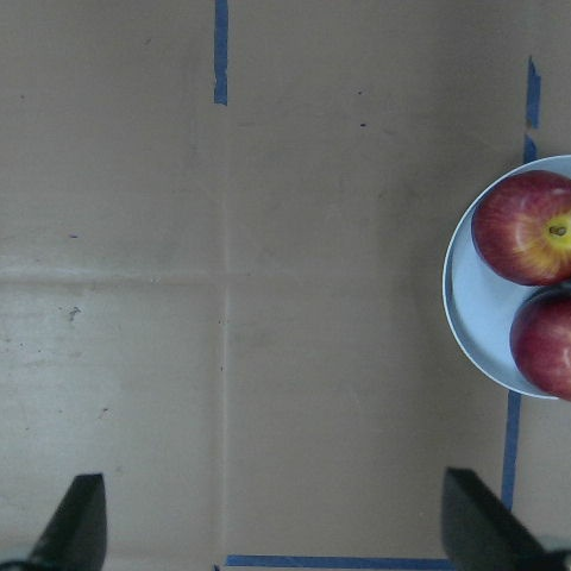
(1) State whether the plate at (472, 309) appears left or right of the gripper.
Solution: right
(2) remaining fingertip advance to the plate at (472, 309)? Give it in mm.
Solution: 267 mm
